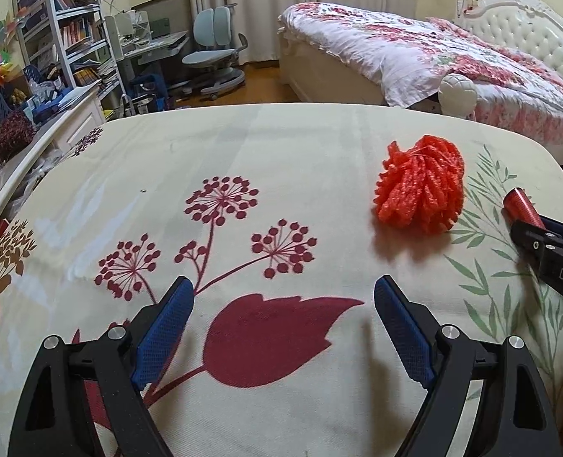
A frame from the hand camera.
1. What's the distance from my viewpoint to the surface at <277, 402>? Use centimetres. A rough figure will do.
10 cm
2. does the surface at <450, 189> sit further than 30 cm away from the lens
no
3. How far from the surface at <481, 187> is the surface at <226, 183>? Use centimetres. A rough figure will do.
22 cm
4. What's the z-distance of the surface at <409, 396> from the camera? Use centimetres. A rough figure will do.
9 cm
